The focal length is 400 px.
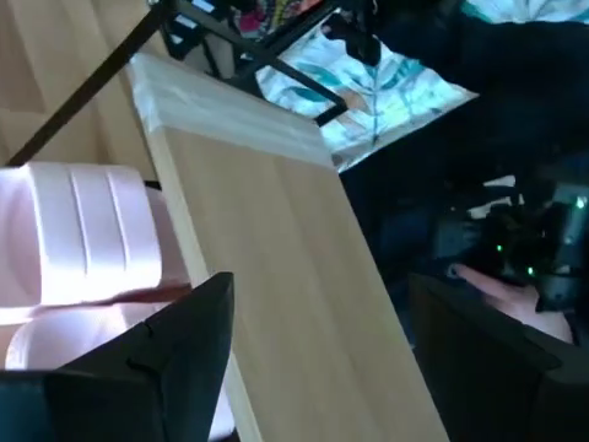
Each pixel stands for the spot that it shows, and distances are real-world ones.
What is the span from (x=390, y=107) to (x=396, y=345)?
199.8 cm

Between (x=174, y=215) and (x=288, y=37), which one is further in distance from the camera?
(x=288, y=37)

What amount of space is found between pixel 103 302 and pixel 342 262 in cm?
16.6

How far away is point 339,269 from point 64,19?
0.355 metres

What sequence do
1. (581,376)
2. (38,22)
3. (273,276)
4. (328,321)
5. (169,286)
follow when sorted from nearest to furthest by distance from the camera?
(581,376) < (273,276) < (328,321) < (169,286) < (38,22)

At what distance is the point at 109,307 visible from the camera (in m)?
0.262

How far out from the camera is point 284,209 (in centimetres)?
25.2

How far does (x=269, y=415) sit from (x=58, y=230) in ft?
0.536

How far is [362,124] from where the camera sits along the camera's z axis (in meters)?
2.220

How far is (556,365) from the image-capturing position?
6.0 cm

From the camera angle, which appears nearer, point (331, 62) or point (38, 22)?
point (38, 22)

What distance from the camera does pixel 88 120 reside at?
35.1cm

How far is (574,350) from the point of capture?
6.5cm

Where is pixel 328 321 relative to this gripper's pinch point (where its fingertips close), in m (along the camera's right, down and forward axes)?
(0.011, 0.040, 0.130)

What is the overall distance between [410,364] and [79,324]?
0.784 feet

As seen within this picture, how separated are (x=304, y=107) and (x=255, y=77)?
14.90 inches

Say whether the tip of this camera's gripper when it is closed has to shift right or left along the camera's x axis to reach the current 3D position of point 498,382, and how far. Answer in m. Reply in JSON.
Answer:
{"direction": "right", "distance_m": 0.026}

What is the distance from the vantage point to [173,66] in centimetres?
21.9

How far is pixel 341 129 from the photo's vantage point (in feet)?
7.497

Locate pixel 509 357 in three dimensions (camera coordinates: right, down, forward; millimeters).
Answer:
(36, 23, 65)

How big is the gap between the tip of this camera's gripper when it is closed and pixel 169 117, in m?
0.136

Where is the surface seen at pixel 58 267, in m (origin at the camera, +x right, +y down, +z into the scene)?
(-0.136, 0.027, 0.227)

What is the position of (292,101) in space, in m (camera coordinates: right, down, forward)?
(-0.011, -0.699, 2.327)

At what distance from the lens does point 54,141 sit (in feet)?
1.035

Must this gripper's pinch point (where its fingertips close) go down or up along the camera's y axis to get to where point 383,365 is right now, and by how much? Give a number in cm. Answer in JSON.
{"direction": "down", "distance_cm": 8.0}

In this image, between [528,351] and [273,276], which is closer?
[528,351]

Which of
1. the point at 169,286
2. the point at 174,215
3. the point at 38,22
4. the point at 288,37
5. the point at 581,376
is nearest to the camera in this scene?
the point at 581,376
